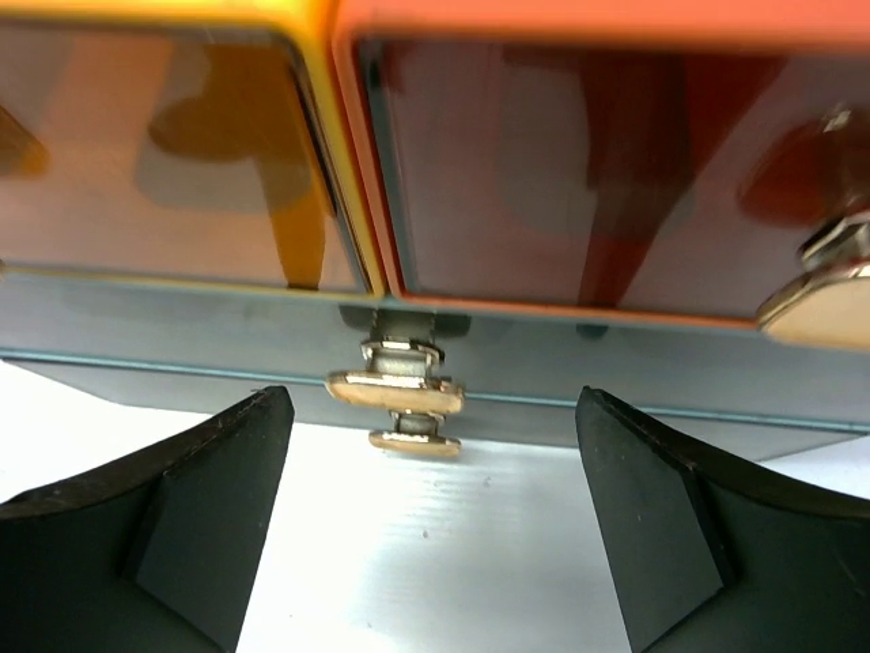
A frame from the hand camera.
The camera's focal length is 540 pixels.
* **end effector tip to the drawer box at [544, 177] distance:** 9 centimeters.
